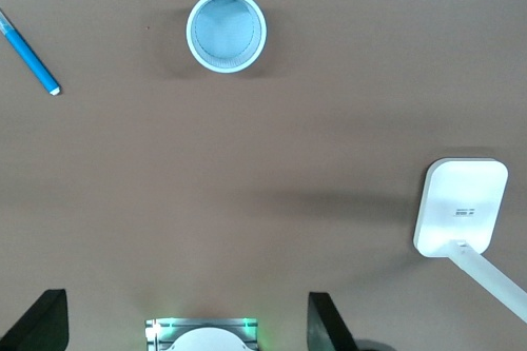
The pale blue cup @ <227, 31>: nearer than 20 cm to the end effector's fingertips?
no
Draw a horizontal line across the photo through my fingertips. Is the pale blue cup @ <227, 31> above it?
yes
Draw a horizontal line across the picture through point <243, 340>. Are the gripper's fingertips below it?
no
